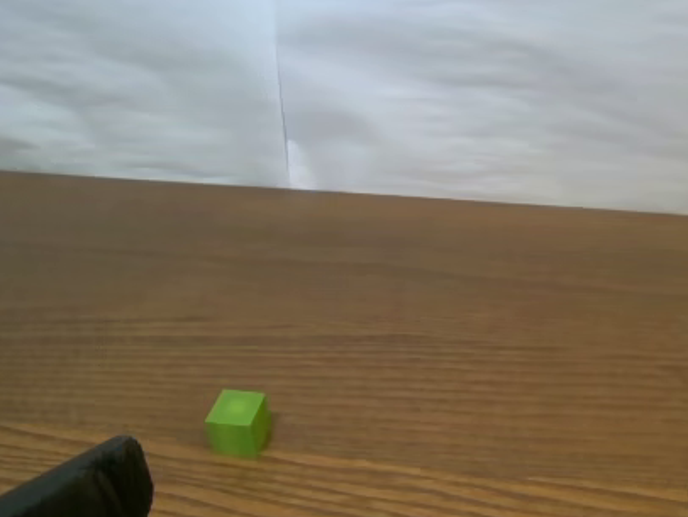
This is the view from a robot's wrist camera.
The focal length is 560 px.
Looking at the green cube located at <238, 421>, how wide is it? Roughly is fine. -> 35 mm
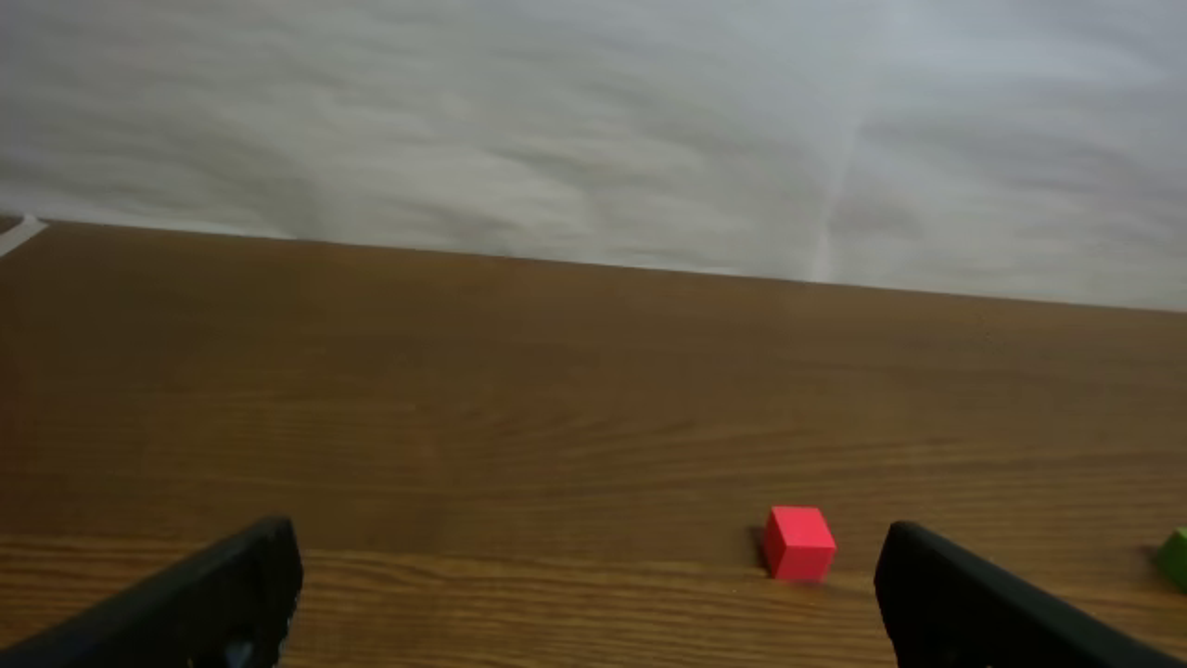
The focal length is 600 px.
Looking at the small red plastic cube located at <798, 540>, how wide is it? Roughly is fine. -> 35 mm
